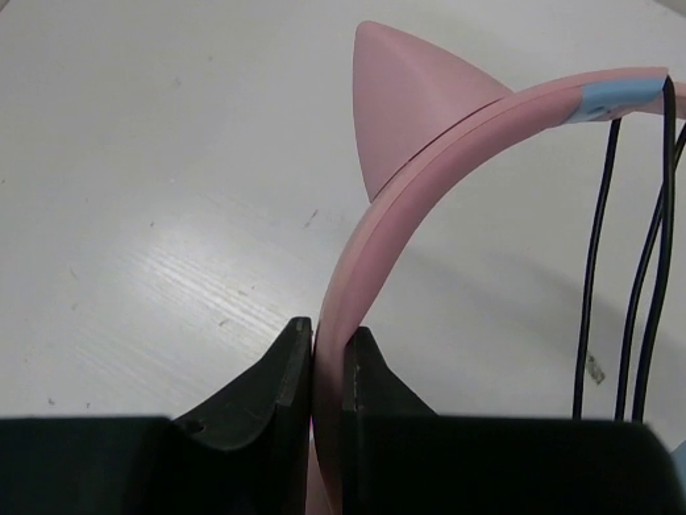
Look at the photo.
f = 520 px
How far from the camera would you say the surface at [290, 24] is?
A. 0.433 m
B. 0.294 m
A
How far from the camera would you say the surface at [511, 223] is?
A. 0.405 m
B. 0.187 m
A
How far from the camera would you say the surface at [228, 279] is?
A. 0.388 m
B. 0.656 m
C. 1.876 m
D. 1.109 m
A
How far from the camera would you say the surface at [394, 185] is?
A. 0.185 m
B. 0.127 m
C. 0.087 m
B
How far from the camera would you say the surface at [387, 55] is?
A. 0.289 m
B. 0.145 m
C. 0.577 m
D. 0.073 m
B
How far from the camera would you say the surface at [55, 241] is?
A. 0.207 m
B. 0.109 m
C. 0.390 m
C
